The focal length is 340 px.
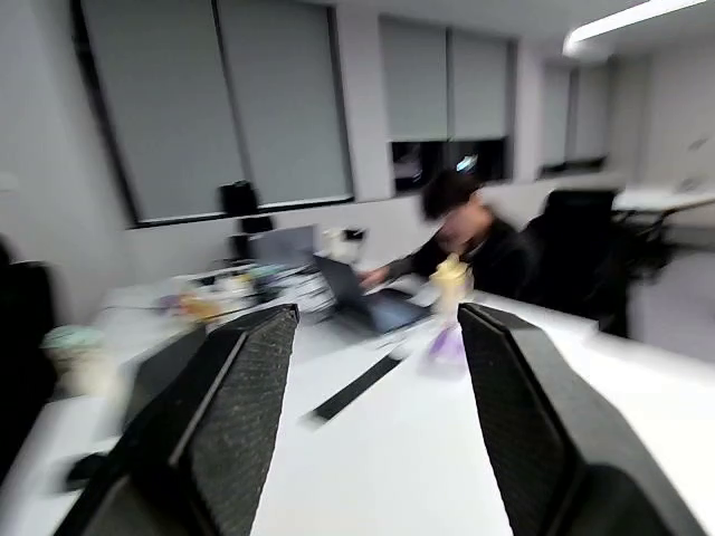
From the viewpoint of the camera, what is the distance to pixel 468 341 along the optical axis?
0.312ft

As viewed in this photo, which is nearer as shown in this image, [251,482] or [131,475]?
[131,475]

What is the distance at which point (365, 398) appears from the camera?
2.161ft

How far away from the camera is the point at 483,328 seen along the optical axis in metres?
0.084

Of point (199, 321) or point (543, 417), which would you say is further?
point (199, 321)

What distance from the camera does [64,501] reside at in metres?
0.507

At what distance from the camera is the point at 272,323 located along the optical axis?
0.272 feet

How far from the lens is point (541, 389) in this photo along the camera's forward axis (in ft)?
0.197

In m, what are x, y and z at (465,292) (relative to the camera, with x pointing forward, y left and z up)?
(0.918, -0.265, -0.006)

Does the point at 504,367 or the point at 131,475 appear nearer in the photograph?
the point at 131,475

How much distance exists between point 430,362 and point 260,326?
702 millimetres

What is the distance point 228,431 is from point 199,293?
1.034 meters

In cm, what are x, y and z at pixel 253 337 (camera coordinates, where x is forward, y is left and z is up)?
(7.3, 2.5, -1.0)

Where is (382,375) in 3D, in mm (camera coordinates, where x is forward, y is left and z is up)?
(721, -32, -184)

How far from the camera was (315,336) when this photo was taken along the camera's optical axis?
3.096 ft

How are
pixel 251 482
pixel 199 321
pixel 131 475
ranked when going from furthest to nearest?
1. pixel 199 321
2. pixel 251 482
3. pixel 131 475

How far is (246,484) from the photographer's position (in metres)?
0.068

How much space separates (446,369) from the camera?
713mm

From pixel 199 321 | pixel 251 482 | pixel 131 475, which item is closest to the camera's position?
pixel 131 475

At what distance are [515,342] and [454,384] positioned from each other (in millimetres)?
630

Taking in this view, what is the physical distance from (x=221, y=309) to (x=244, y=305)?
0.075 m

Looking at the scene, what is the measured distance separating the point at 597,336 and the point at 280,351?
0.856 meters

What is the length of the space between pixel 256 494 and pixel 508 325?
0.066m
